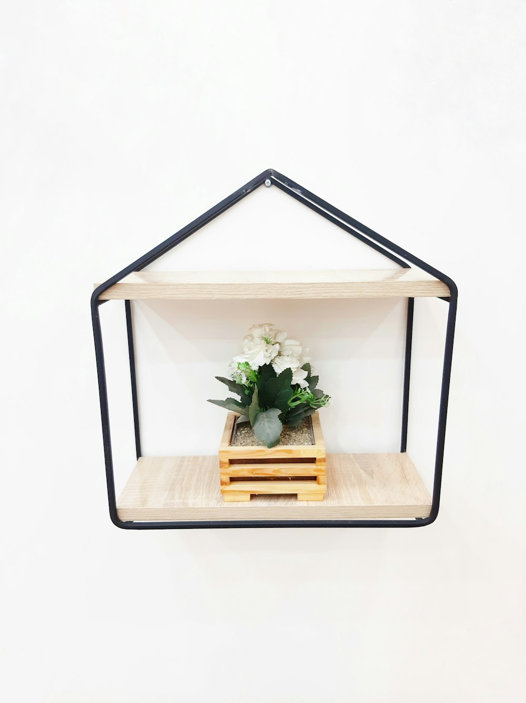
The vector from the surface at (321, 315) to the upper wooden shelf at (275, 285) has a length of 0.169 m.
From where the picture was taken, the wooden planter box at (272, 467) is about 0.807 m away.
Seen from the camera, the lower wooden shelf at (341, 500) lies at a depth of 0.823 m.
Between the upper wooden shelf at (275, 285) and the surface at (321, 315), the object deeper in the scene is the surface at (321, 315).
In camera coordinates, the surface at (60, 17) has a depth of 0.848 m.
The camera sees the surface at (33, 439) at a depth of 0.954 m.
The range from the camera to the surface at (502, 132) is 0.873 m.
